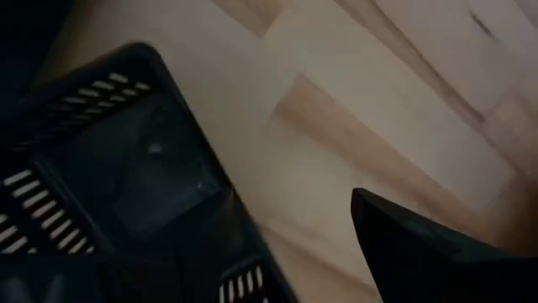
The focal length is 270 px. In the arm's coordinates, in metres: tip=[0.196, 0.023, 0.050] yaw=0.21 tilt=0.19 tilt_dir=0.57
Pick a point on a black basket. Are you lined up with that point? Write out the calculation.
Black basket: at (118, 189)
Spot straight below the gripper: (269, 157)
Gap right in the picture ≈ -0.089 m
Gap up in the picture ≈ -0.015 m
Picture right, in the arm's axes = (cos(yaw), sin(yaw)) = (cos(0.21), sin(0.21)) = (0.978, 0.208)
Picture up, in the arm's axes = (-sin(yaw), cos(yaw)) = (-0.208, 0.978)
Move = gap right × picture right + gap up × picture up = -0.089 × (0.978, 0.208) + (-0.015) × (-0.208, 0.978) = (-0.084, -0.033) m
New position = tip + move = (0.196, 0.023) + (-0.084, -0.033) = (0.112, -0.010) m
Length of the move = √((-0.084)² + (-0.033)²) = 0.090 m
Lined up (within 0.02 m)? 0.090 ≥ 0.02, so no
